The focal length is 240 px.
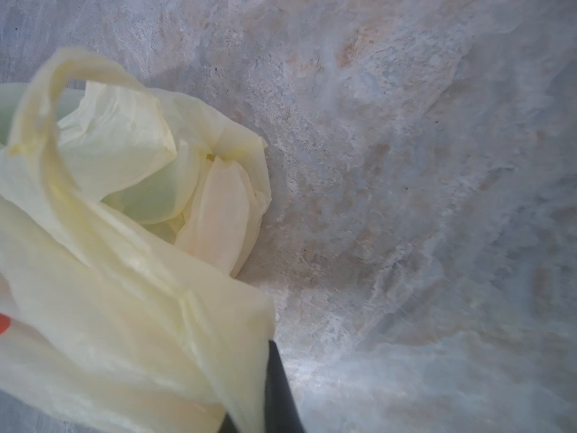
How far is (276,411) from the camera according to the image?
0.061 m

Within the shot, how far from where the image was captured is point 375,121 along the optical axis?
0.146m

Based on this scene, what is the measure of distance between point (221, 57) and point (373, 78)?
11.5 cm

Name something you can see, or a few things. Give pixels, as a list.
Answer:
- film (101, 299)

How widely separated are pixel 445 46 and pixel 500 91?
0.034 meters

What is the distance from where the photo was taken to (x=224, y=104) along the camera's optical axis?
0.593 feet

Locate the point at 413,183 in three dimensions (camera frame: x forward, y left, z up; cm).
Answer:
(13.8, -6.6, 1.7)

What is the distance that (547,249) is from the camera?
0.121m

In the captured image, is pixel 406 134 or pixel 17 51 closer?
pixel 406 134

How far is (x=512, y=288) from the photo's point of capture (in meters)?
0.124

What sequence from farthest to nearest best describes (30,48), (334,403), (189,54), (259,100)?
(30,48) → (189,54) → (259,100) → (334,403)

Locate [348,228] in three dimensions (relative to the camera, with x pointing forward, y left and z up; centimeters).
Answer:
(14.8, -3.5, -0.7)

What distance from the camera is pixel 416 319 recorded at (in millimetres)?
136

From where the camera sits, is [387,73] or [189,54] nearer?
[387,73]

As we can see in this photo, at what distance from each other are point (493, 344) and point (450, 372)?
2.4 centimetres

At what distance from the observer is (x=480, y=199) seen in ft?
0.424

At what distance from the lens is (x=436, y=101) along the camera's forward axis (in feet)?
0.448

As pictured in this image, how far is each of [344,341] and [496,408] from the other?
0.230 feet
